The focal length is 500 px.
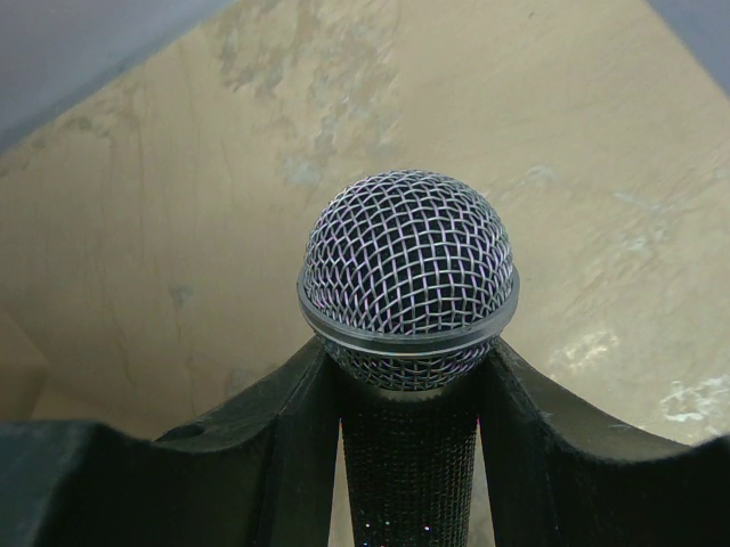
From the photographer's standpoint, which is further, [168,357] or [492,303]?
[168,357]

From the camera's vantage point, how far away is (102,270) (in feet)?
1.147

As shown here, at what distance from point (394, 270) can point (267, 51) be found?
301mm

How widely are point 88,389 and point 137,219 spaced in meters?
0.114

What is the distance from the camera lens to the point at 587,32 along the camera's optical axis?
0.927 feet

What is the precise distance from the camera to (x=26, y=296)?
36.4 cm

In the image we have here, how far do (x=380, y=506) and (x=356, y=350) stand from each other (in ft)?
0.212

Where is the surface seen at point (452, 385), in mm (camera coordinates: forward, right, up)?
(111, 20, -26)

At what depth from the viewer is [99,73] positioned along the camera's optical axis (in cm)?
40.3

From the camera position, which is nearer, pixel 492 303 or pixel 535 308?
pixel 492 303

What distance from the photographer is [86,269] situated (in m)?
0.354

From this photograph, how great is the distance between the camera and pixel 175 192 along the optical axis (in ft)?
1.133

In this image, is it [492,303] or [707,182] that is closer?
[492,303]

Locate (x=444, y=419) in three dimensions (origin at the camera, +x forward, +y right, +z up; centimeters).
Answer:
(11.9, 1.9, -3.6)

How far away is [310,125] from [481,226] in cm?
24.4

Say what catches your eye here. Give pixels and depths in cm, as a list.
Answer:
- microphone (411, 256): 9.8 cm

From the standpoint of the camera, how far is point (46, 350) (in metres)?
0.349

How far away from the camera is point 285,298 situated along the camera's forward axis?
30.5 cm
